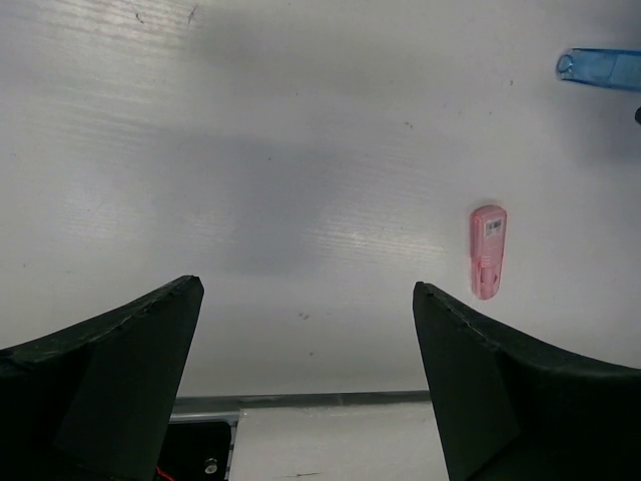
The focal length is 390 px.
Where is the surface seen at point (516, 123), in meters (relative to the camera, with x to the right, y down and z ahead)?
(0.140, -0.086, 0.278)

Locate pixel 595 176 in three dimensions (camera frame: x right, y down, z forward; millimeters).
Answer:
(224, -55, 317)

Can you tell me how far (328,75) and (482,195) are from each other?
149 millimetres

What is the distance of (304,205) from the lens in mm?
267

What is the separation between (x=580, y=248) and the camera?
0.35m

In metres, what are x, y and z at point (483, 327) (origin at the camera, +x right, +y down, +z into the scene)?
(0.040, 0.020, 0.097)

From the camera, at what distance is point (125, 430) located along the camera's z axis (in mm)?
95

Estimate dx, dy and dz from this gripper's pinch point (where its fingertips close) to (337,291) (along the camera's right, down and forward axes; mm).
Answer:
(19, 20, 155)

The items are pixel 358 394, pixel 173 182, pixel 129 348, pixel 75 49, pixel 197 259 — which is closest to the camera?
pixel 129 348

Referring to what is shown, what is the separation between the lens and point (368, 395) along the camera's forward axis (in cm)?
36.6

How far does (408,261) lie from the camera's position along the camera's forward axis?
308mm

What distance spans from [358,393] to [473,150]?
0.764 ft

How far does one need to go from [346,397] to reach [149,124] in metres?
0.28

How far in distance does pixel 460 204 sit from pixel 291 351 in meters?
0.17

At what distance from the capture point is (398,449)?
0.41 metres

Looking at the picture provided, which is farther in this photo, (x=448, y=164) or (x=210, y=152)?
(x=448, y=164)

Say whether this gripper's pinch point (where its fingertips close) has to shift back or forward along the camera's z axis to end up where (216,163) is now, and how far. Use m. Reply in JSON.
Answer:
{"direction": "forward", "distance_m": 0.091}

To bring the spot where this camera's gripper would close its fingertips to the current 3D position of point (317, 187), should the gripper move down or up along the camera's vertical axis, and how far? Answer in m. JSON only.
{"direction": "up", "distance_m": 0.054}

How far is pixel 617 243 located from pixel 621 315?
10.0 centimetres

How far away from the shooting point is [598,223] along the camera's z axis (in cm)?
34.1

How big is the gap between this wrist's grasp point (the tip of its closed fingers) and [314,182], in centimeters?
12.6

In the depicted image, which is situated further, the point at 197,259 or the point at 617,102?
the point at 617,102

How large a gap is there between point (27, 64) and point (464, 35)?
0.24 m

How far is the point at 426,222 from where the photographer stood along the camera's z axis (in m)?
0.30

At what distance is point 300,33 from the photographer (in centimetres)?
22.0

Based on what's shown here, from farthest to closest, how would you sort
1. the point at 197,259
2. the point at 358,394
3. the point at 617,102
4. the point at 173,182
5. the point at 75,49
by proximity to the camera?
the point at 358,394
the point at 617,102
the point at 197,259
the point at 173,182
the point at 75,49

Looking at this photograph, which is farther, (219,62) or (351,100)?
(351,100)
